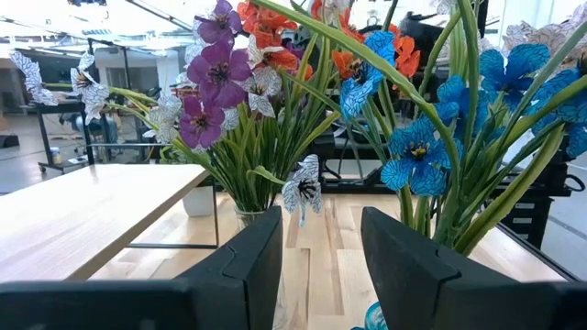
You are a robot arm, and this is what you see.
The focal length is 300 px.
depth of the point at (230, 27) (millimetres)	197
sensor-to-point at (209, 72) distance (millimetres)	186
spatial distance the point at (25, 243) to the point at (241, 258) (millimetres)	268
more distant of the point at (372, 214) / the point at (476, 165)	point at (476, 165)
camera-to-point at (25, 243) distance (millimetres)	235
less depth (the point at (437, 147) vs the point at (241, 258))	point at (241, 258)
